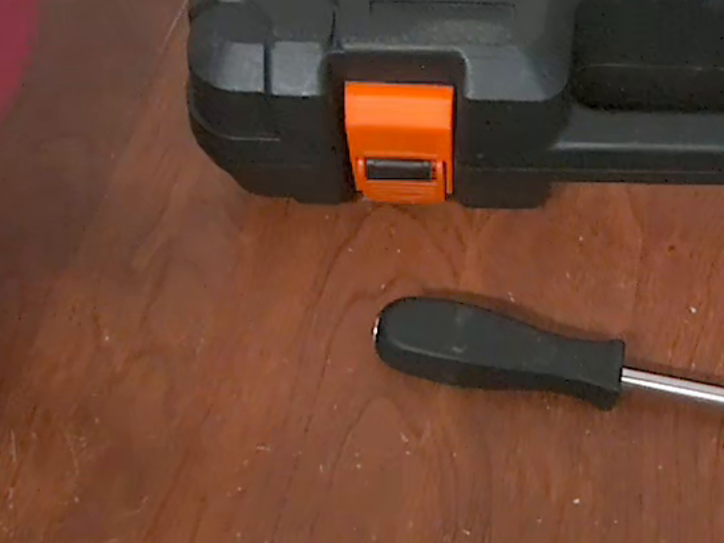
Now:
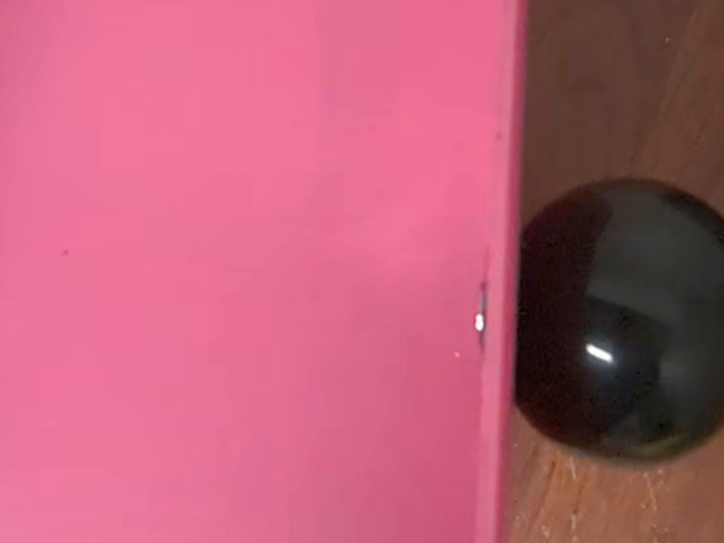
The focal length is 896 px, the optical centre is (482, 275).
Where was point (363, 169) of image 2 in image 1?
out of view
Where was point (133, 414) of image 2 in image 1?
out of view
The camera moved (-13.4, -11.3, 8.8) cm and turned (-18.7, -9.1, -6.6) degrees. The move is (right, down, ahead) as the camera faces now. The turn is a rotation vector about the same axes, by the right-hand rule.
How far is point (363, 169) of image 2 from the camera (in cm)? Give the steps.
Same point in image 1: out of view, so can't triangulate
Depth by eye ≈ 14.0 cm
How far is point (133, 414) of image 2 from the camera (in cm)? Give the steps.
Same point in image 1: out of view, so can't triangulate
Depth by eye ≈ 13.4 cm
